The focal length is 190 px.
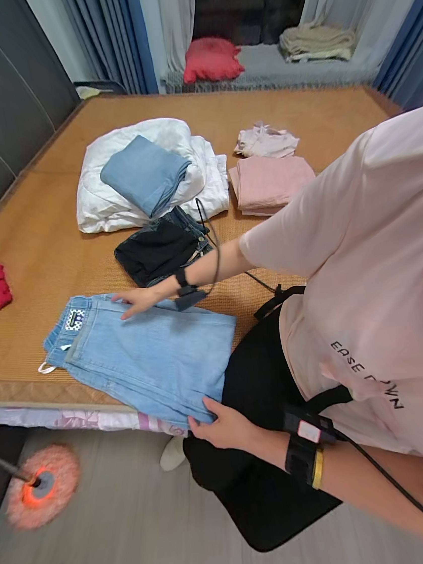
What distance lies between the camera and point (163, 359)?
472 millimetres

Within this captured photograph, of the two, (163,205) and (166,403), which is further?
(163,205)

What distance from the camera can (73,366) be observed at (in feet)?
1.496

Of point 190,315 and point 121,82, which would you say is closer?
point 190,315

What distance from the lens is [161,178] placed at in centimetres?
63.9

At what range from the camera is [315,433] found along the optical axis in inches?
10.95

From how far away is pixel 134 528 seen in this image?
744 millimetres

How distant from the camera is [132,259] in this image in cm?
55.0

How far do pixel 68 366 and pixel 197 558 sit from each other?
963mm

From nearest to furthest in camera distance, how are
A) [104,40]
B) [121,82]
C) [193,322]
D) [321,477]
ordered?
1. [321,477]
2. [193,322]
3. [104,40]
4. [121,82]

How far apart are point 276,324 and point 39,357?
63.7 centimetres

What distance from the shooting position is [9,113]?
87.9 centimetres

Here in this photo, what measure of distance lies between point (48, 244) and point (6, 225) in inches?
8.92

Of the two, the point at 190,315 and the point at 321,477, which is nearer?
the point at 321,477

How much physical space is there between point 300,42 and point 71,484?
9.311 ft

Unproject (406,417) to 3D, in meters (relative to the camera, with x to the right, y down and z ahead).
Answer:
(0.207, 0.144, 0.203)

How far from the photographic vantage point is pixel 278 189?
64.7 centimetres

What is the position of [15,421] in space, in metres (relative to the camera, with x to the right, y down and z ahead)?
(-0.470, 0.334, 0.459)

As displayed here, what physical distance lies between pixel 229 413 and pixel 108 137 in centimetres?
96.2

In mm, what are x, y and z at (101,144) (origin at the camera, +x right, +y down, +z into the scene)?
(-408, -509, 711)

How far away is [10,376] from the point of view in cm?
47.3

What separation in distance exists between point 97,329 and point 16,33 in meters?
1.419

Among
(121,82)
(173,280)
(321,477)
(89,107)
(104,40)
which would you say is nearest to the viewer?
(321,477)
